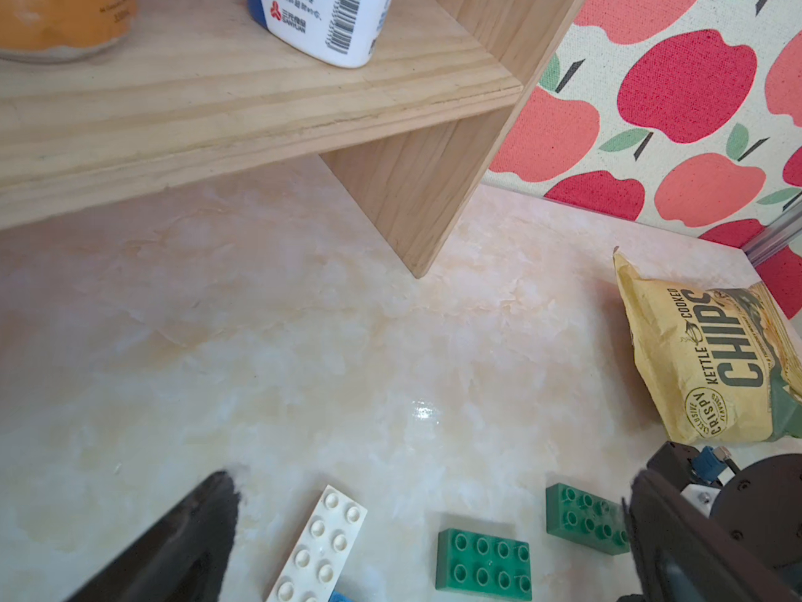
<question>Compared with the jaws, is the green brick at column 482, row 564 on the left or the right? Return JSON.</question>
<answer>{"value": "right"}</answer>
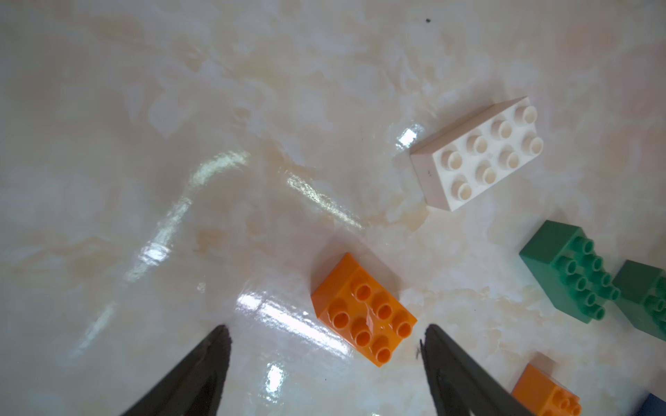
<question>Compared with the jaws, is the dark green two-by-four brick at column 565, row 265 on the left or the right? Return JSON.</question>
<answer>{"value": "right"}</answer>
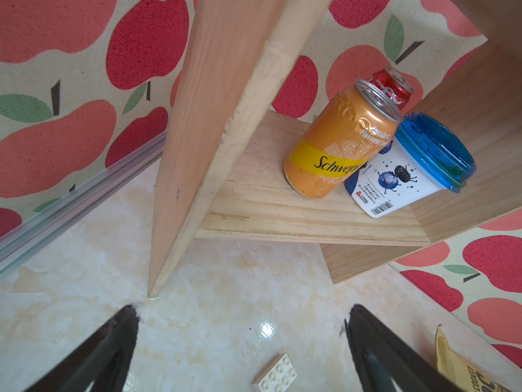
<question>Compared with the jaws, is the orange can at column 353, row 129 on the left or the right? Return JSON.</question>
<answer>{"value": "right"}</answer>
